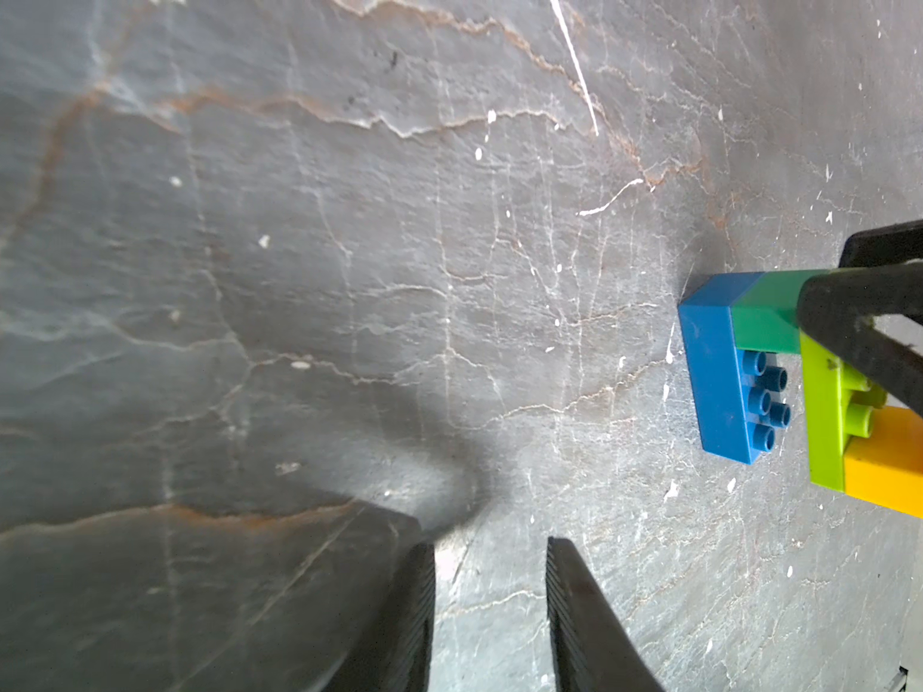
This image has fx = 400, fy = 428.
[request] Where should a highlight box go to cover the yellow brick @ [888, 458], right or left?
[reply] Right
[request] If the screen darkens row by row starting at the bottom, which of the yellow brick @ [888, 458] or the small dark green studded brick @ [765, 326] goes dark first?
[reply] The yellow brick
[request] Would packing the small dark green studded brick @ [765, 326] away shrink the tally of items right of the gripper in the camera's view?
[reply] Yes
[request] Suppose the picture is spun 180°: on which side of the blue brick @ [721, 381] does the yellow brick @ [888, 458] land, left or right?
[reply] Left
